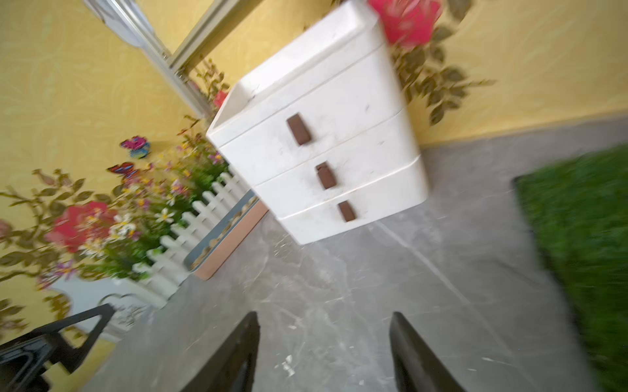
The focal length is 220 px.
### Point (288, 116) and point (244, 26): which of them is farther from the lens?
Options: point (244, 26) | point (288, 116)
point (244, 26)

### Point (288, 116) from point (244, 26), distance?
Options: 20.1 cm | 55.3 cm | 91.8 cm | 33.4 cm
33.4 cm

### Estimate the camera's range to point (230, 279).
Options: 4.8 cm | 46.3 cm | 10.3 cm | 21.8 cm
46.3 cm

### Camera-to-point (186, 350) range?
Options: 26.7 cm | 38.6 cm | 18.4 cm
38.6 cm

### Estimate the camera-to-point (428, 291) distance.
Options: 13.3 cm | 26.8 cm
26.8 cm

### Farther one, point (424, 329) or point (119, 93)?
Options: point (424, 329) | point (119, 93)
point (119, 93)

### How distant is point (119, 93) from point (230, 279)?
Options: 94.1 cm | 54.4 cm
54.4 cm

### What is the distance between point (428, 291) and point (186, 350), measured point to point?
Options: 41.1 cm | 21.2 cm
41.1 cm

